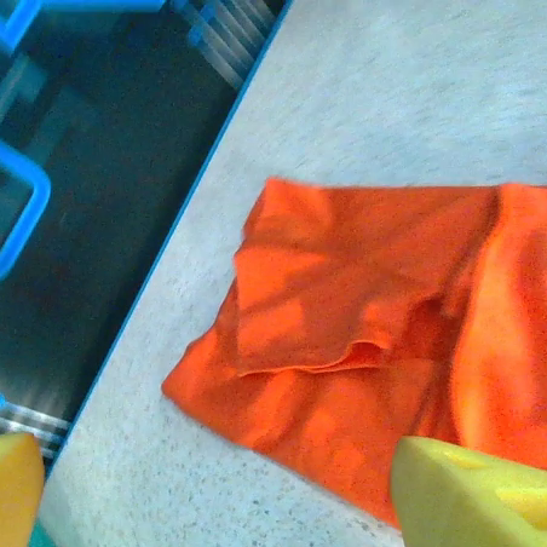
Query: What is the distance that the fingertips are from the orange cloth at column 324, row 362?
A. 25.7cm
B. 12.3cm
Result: A.
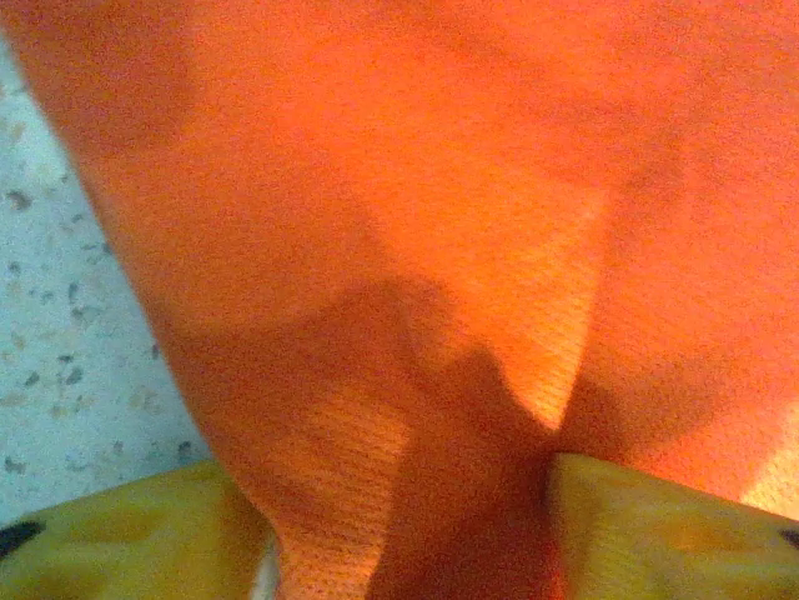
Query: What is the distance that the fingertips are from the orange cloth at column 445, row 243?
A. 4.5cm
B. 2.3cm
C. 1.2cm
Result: A.
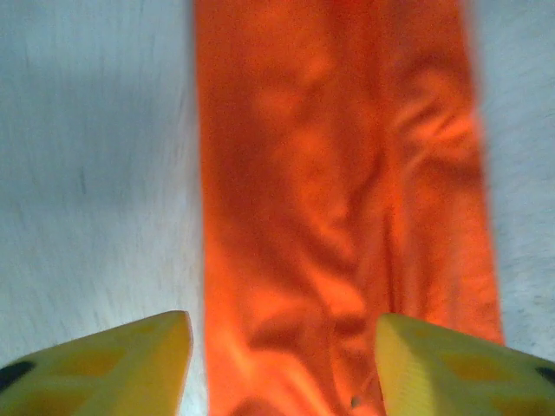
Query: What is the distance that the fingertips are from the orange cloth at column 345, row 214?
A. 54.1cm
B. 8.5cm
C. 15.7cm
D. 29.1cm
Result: C.
